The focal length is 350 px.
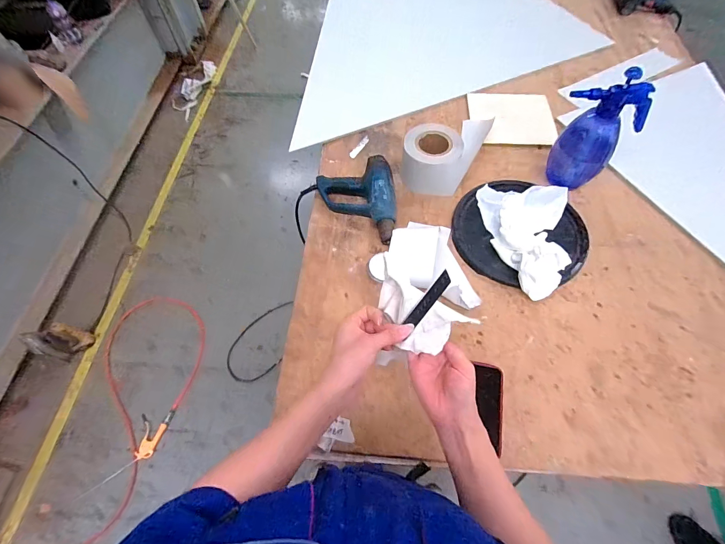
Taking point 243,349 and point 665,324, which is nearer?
point 665,324

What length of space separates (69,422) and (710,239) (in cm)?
229.6

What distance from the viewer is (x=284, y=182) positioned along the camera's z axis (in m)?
1.951

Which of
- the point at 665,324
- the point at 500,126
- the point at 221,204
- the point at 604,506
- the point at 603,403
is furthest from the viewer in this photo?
the point at 221,204

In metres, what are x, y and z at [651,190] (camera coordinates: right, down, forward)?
(0.956, -0.268, 1.165)

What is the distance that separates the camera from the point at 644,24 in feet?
4.221

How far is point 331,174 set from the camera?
3.220 ft

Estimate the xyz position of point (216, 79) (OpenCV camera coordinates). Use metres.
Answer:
(-0.998, -1.312, 2.399)

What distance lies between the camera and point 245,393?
1468mm

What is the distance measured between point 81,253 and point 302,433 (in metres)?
2.002

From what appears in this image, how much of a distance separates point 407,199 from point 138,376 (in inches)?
52.22

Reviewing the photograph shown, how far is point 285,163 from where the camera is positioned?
2.090 metres

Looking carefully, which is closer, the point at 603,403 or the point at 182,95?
the point at 603,403

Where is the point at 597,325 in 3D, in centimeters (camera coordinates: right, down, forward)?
(50.1, 11.5, 75.1)

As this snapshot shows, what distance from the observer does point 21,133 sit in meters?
1.464

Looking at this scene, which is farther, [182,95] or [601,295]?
[182,95]

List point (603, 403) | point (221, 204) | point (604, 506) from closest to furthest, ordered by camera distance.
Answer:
1. point (603, 403)
2. point (604, 506)
3. point (221, 204)

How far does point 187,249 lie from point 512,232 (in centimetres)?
152.5

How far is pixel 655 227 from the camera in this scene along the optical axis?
0.879 m

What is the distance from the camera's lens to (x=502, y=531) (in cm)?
36.3

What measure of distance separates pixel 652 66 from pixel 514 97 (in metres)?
0.483

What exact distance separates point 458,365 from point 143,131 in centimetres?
247.3

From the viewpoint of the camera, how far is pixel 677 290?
2.576 ft
